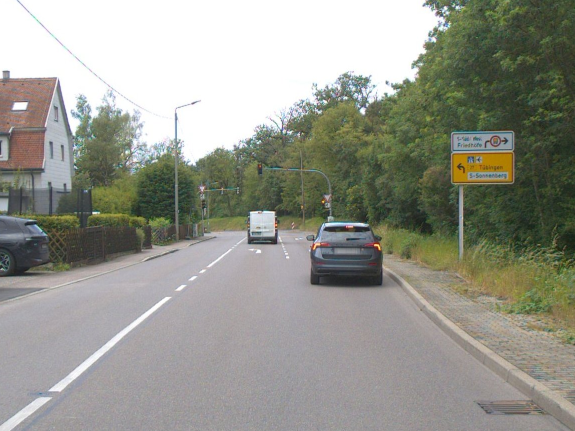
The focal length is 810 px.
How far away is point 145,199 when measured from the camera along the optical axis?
5976cm

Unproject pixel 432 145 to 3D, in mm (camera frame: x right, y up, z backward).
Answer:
(5032, 2315, -28363)

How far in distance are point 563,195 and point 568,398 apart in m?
21.8

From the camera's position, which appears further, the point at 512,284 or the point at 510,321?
the point at 512,284

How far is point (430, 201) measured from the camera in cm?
4411

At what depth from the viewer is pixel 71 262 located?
26007 mm

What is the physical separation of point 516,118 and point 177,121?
102 ft

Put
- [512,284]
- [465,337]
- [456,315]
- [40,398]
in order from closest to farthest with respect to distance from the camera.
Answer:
[40,398], [465,337], [456,315], [512,284]

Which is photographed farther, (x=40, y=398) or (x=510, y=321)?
(x=510, y=321)

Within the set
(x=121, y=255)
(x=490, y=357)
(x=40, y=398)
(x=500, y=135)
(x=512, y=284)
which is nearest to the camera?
(x=40, y=398)

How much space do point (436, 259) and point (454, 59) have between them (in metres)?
7.07

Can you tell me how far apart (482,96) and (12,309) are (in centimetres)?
1732

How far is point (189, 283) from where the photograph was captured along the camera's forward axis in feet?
67.8

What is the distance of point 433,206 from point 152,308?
31.5 meters

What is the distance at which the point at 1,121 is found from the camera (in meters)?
59.9

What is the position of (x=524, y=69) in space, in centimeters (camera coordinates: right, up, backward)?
(748, 441, -2590)

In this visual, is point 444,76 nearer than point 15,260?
No

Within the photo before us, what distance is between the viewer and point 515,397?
752cm

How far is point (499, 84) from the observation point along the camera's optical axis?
27472 mm

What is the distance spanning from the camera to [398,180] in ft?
179

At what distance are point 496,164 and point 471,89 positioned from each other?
7137 millimetres

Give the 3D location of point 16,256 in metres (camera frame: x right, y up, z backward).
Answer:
(-7.68, -1.11, -22.58)

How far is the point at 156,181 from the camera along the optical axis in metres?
59.8
